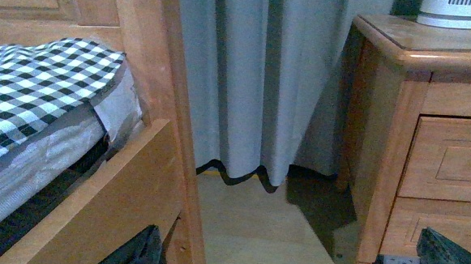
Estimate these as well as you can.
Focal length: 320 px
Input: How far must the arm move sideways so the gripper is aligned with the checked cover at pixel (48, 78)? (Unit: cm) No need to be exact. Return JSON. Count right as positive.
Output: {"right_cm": -22}
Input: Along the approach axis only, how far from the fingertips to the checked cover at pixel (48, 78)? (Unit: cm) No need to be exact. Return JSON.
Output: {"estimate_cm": 24}
